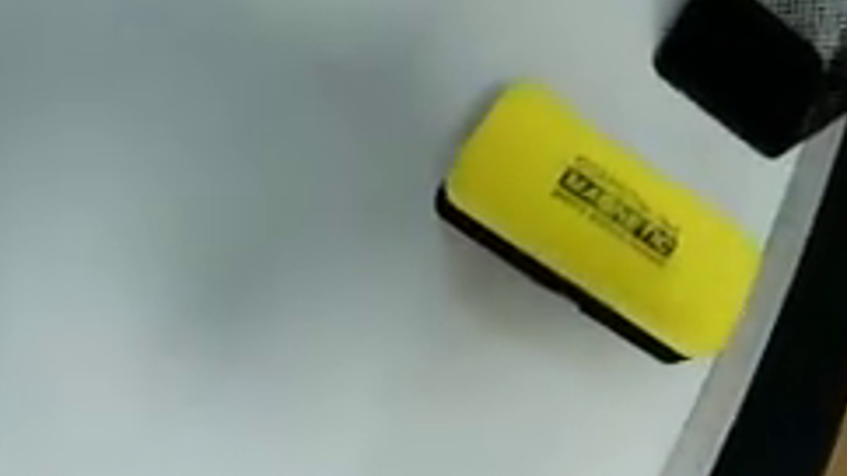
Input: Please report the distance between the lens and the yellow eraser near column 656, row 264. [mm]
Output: Depth: 242 mm.
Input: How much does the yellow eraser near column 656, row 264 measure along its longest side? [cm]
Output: Maybe 10.9 cm.
